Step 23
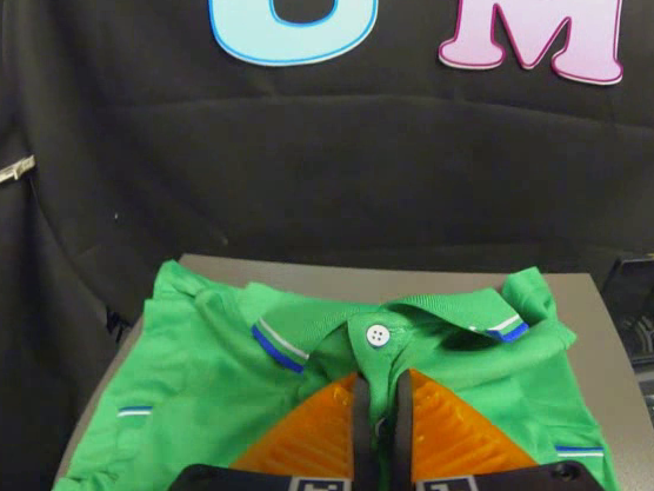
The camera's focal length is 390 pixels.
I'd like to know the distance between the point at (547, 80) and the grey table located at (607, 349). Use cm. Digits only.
58
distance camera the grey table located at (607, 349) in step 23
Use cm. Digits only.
20
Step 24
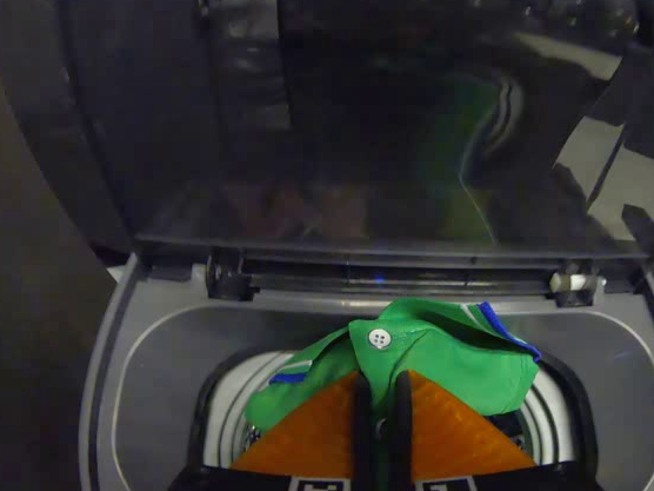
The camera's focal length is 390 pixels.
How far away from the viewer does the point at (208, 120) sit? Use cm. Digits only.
19
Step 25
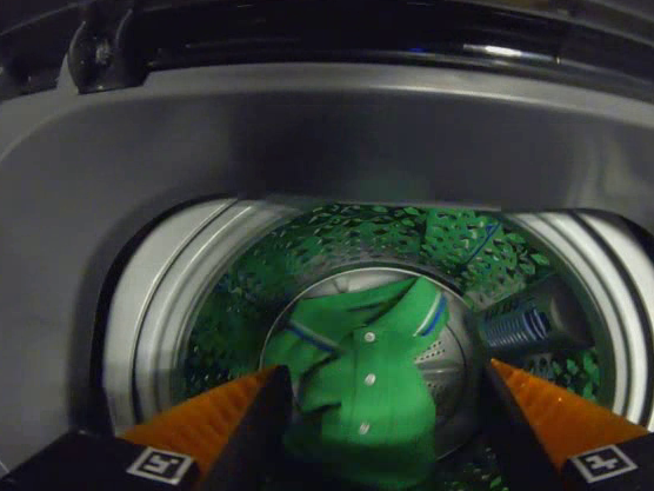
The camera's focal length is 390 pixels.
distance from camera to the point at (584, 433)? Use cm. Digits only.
8
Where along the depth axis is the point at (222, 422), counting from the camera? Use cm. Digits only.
11
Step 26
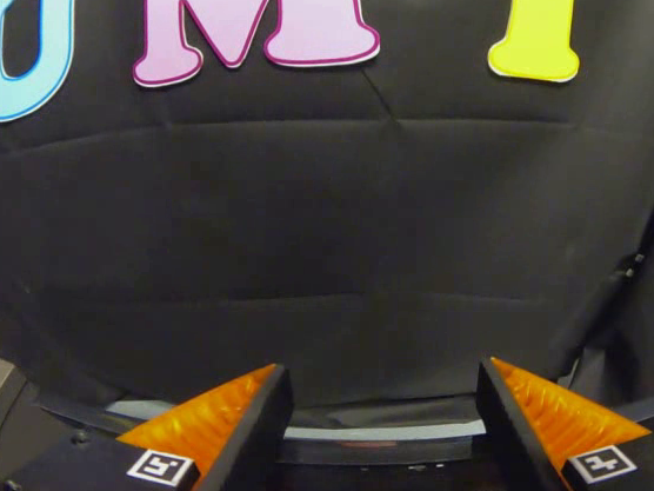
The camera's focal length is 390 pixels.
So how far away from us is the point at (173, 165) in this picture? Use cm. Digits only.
55
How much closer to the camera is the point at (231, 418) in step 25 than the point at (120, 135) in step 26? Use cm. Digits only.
40
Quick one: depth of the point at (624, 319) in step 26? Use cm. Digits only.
64
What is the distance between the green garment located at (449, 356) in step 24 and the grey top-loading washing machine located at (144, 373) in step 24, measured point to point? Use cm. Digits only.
21
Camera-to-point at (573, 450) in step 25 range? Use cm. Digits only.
7
